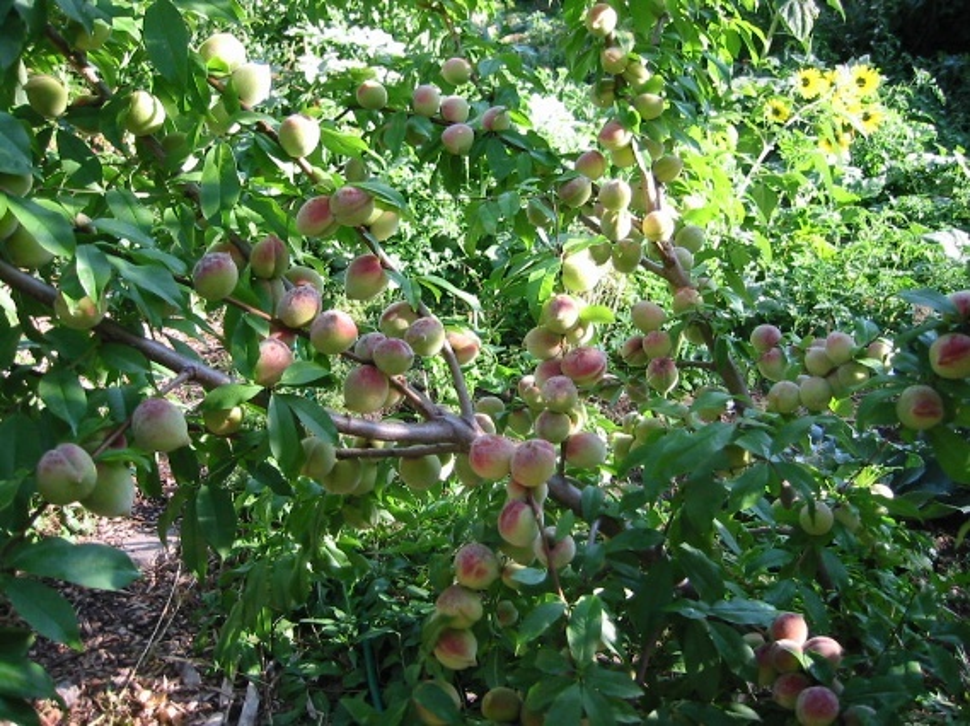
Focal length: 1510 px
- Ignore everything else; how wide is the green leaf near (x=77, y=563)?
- 0.1ft
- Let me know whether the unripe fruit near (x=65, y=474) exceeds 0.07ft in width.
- yes
